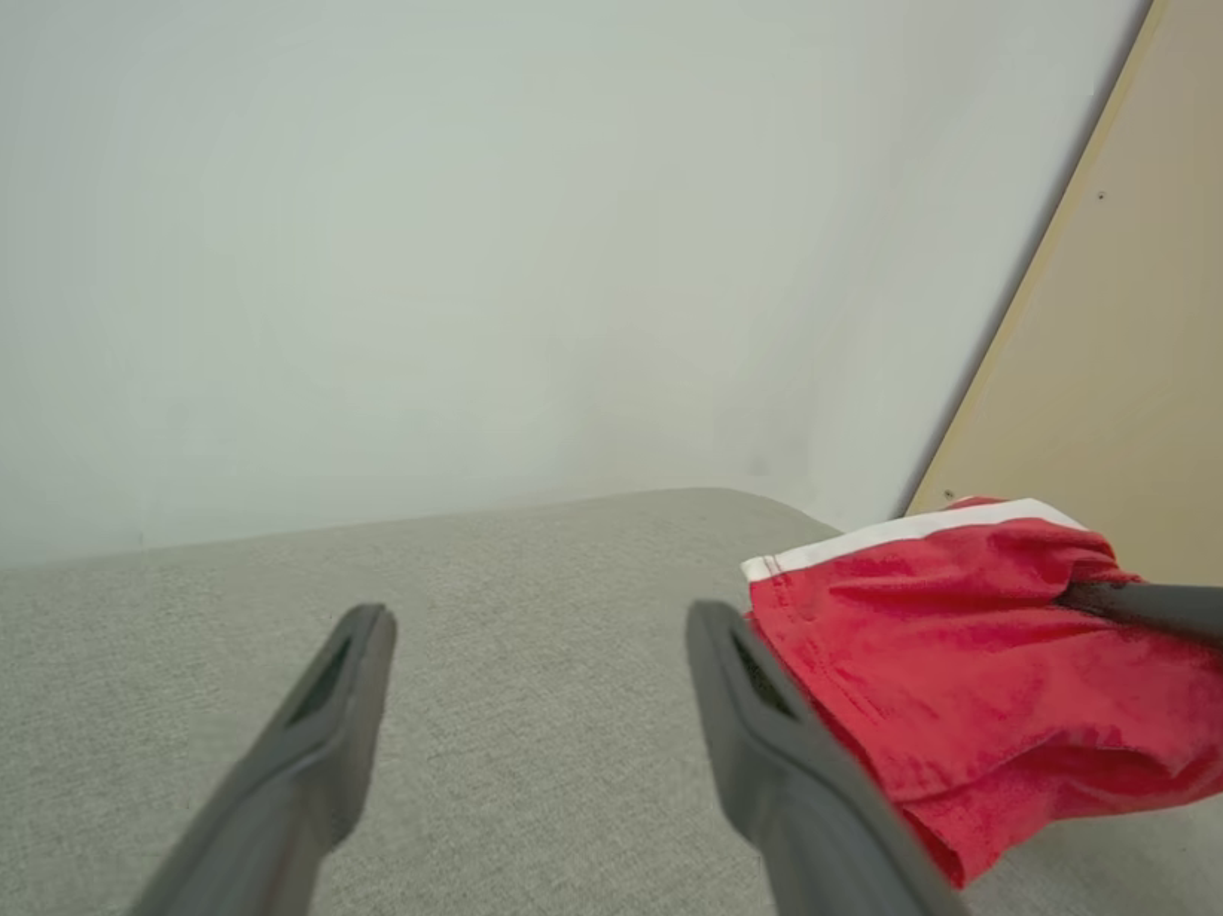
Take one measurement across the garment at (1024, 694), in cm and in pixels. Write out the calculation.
Real size ≈ 12.5 cm
Edge pixels: (958, 508), (1069, 817)
Apparent size = √((1069 − 958)² + (817 − 508)²) = 328 px
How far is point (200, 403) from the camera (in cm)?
49.7
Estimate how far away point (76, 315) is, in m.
0.43
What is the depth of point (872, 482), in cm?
118.1
